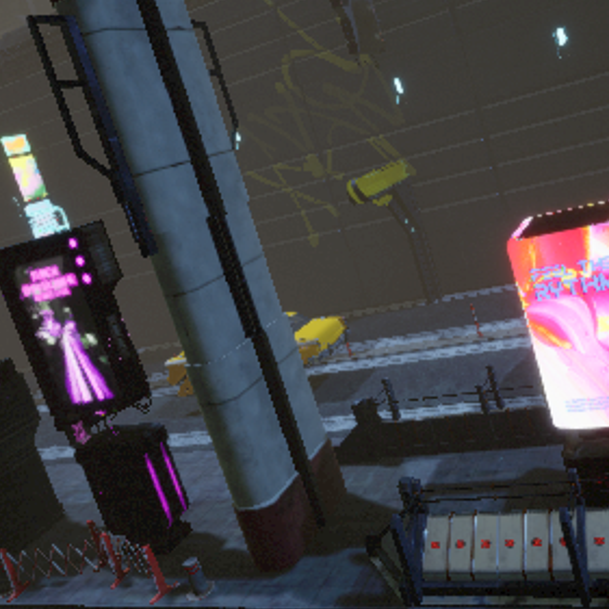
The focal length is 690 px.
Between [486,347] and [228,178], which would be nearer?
[228,178]

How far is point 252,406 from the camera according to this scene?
11303 mm

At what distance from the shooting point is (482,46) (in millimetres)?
20427

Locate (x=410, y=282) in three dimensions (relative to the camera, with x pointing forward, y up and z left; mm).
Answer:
(24524, 831, -3903)

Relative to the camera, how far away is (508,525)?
952cm

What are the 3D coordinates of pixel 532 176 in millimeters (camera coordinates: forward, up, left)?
(20887, 4079, -7272)

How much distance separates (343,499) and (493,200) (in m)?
12.3

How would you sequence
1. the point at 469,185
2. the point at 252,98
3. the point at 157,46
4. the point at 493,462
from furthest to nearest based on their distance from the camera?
the point at 252,98
the point at 469,185
the point at 493,462
the point at 157,46

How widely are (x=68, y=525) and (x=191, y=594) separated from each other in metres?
5.41

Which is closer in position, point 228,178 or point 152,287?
point 228,178

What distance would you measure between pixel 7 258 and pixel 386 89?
45.0ft

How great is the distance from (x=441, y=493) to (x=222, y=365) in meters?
4.47

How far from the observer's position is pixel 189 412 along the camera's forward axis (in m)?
21.0

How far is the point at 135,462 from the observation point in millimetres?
13228

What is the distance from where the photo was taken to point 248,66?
24.4m

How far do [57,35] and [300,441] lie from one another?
913 inches

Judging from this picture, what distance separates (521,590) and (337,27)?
18.6 meters

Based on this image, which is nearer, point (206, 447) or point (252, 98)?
point (206, 447)

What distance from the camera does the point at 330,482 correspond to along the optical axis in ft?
41.9

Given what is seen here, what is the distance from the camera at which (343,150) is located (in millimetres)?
23744

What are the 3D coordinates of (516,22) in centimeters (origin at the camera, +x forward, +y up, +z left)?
(1967, 862, -649)

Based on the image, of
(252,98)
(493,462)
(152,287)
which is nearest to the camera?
(493,462)

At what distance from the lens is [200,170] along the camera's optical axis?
35.9 feet
